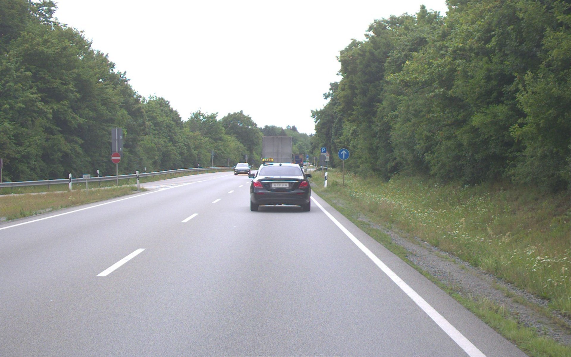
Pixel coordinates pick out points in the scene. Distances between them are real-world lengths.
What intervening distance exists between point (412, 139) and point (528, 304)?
35.1m

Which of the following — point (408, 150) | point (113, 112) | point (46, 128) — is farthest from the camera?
point (113, 112)

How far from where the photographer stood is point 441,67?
111ft

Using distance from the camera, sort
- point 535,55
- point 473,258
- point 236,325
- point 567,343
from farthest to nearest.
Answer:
point 535,55
point 473,258
point 236,325
point 567,343

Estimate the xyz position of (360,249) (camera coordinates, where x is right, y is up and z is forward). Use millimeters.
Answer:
(1366, -1303, 17994)

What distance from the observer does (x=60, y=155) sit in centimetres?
7136

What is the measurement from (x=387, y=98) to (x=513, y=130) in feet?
103

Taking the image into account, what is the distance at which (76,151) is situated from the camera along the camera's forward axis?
235 feet

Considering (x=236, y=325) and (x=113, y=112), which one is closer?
(x=236, y=325)

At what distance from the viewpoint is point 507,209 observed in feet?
90.3

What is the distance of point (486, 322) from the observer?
9837 millimetres

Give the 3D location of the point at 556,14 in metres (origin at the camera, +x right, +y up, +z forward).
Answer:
(5.90, 3.44, 22.05)

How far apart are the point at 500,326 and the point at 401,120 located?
4515 centimetres

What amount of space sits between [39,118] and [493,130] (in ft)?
149

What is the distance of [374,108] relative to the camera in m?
60.7

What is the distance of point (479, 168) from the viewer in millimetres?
34015

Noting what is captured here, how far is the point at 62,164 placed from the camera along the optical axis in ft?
237

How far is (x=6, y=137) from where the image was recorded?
64.5 metres

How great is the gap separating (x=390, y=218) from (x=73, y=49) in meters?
51.2

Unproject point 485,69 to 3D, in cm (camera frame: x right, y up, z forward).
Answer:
(604, 312, 3042)

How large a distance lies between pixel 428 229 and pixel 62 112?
5263 centimetres

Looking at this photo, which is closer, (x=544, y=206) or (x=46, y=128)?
(x=544, y=206)

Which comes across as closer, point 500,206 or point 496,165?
point 500,206
